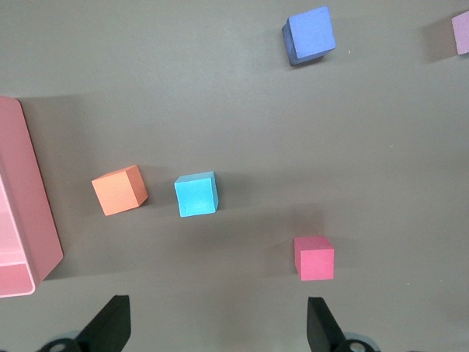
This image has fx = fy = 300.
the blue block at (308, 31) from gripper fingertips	41.2cm
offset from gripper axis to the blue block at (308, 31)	right by 11.0cm, up by 26.7cm
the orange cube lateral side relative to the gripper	left
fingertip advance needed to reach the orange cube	32.5cm
